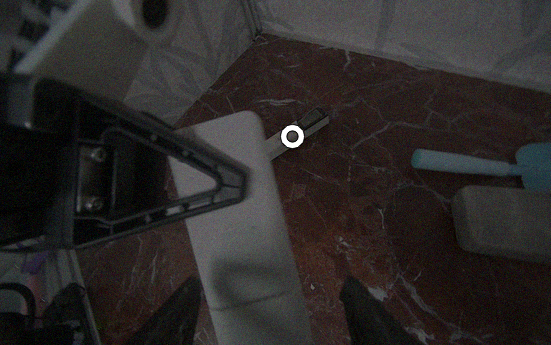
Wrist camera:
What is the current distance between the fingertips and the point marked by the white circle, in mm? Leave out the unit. 288
